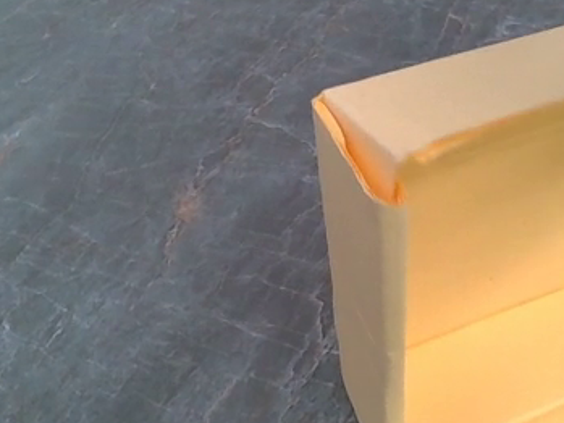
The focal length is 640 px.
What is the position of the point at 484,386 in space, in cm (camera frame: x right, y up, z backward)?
(6.5, -5.6, -19.5)

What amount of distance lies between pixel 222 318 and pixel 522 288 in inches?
4.13

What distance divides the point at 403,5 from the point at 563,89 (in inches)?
10.35

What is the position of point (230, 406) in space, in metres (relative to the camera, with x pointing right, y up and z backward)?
(-0.016, -0.062, -0.202)

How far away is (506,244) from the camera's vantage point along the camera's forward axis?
187 mm

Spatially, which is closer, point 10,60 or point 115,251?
point 115,251

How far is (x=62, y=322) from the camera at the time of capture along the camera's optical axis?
0.765 ft

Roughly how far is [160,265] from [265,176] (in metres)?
0.061

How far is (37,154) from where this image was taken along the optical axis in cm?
30.4

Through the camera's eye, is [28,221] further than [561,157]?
Yes

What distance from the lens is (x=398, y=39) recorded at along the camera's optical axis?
0.347 metres

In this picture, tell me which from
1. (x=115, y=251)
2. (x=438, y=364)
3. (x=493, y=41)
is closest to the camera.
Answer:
(x=438, y=364)

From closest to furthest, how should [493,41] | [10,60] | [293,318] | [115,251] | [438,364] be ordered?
[438,364] < [293,318] < [115,251] < [493,41] < [10,60]

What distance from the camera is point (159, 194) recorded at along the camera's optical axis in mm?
276

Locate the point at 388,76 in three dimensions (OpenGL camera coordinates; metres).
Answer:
(0.023, 0.029, -0.139)

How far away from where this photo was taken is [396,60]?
1.092 ft

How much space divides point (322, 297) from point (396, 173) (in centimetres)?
12.1

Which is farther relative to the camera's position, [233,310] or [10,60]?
[10,60]

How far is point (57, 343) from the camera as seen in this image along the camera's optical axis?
226 millimetres

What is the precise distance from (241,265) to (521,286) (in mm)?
102

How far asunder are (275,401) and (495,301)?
80mm

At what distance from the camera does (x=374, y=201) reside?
0.381 ft

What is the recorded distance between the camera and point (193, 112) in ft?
1.038
